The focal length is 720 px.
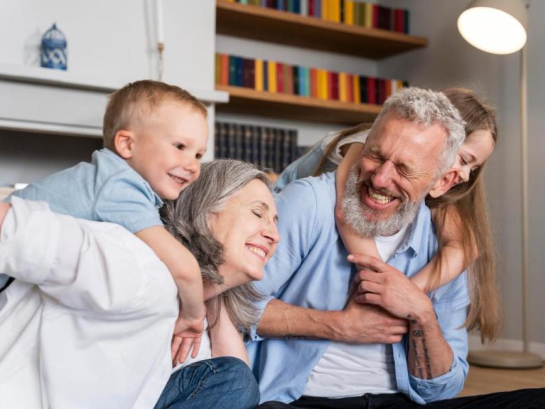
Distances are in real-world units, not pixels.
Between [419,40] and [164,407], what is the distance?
3.76 metres

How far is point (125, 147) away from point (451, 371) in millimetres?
879

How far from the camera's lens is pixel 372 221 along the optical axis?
63.7 inches

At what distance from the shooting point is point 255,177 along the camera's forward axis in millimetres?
1343

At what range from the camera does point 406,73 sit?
4.76 meters

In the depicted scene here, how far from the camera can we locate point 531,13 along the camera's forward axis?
3.96 meters

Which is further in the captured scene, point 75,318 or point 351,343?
point 351,343

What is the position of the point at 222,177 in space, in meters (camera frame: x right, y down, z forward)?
(-0.09, -0.05, 1.32)

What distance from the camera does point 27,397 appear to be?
0.94 meters

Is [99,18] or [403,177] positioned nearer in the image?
[403,177]

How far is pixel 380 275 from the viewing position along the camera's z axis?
60.0 inches

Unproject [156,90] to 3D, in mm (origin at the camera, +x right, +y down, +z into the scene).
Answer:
(-214, -210, 1316)

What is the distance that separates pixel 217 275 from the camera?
1.25 m

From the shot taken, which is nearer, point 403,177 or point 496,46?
point 403,177

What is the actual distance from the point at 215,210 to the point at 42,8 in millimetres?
2174

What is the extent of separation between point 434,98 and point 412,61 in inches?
126

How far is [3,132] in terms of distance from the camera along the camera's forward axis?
3464mm

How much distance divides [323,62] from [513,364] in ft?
7.35

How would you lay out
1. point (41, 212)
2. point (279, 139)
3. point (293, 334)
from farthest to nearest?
1. point (279, 139)
2. point (293, 334)
3. point (41, 212)

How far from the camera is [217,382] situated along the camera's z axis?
4.06 ft

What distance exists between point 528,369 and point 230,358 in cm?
262

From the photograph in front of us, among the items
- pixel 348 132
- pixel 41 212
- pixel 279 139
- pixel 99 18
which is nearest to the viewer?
pixel 41 212

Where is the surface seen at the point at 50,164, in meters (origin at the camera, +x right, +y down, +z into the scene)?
(-1.10, -0.20, 3.55)
